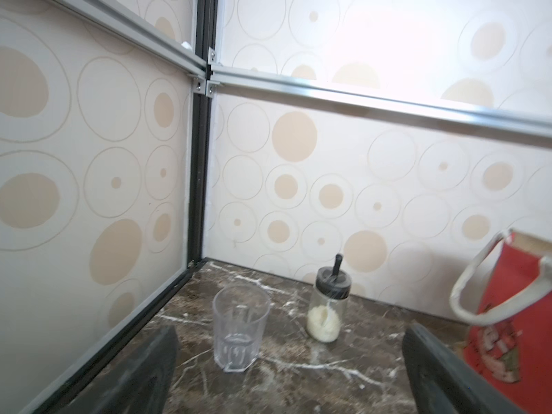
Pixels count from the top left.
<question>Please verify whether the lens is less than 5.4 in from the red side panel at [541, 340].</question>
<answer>No.</answer>
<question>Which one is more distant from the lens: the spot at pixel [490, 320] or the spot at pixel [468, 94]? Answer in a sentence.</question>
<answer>The spot at pixel [468, 94] sits farther back.</answer>
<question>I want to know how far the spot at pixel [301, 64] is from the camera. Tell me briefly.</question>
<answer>Approximately 19.4 in.</answer>
